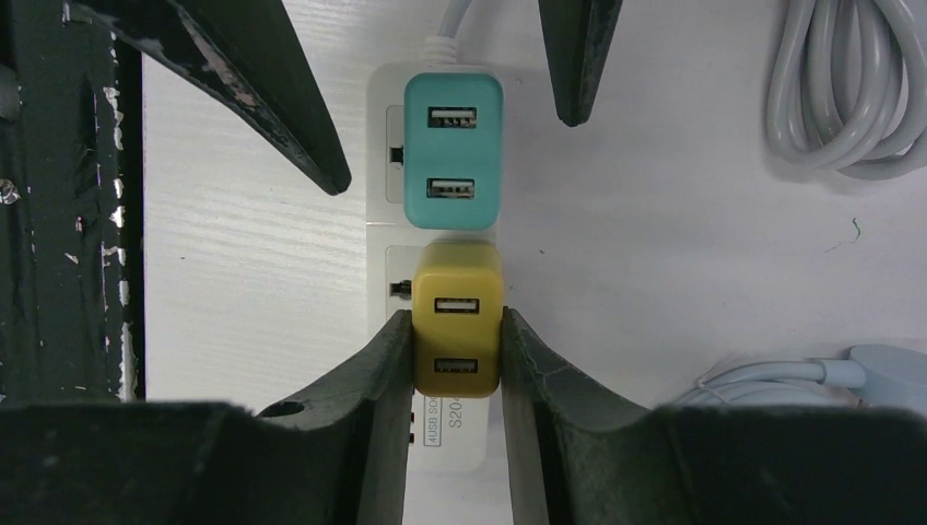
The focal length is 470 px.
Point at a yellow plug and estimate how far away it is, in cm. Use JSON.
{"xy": [458, 273], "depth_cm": 13.0}
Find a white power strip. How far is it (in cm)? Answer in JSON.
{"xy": [448, 418], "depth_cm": 18.9}
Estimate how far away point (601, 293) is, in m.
0.209
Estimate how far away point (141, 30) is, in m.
0.074
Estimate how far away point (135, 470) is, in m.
0.032
